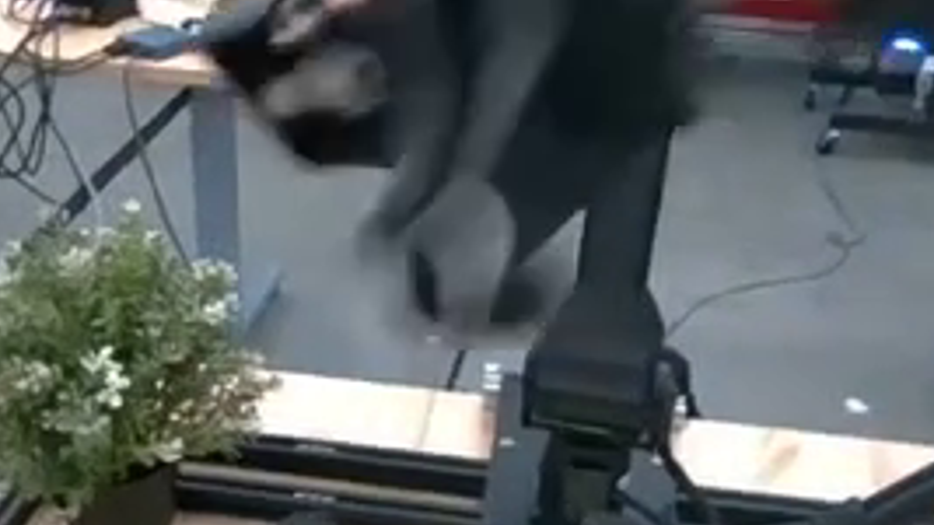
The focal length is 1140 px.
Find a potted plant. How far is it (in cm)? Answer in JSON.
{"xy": [96, 383], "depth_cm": 60.3}
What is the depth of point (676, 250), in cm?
326.9
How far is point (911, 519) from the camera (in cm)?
68.5
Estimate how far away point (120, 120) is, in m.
3.683
